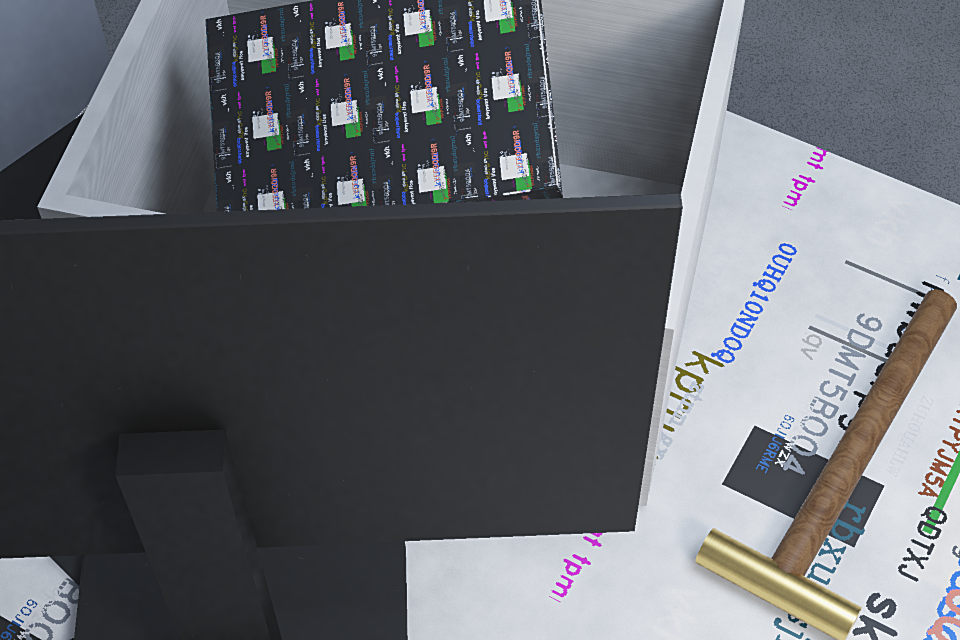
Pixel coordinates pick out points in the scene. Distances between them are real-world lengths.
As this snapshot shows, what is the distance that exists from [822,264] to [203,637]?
556mm

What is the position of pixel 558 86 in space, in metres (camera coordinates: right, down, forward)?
(0.059, -0.177, 1.239)

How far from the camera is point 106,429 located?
852 mm

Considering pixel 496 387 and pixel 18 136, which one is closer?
pixel 496 387

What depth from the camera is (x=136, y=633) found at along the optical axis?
1.080 metres

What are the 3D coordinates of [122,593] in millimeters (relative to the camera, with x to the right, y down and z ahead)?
(-239, 183, 1096)

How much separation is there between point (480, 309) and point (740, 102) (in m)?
1.485

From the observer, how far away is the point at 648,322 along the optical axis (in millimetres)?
791

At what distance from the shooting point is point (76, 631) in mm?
1082

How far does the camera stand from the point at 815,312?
4.053 ft

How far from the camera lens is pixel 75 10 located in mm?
1734

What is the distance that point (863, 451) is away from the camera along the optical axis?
1.140 m

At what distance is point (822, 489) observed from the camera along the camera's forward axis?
1.122m

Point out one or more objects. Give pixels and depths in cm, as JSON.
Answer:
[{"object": "hammer", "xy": [832, 490], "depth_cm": 112.1}]

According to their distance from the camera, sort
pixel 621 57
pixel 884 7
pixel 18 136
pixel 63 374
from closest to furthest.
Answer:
pixel 63 374 < pixel 621 57 < pixel 18 136 < pixel 884 7

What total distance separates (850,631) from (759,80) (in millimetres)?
1250

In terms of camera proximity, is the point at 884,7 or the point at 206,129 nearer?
the point at 206,129

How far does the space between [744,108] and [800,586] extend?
1.205 metres
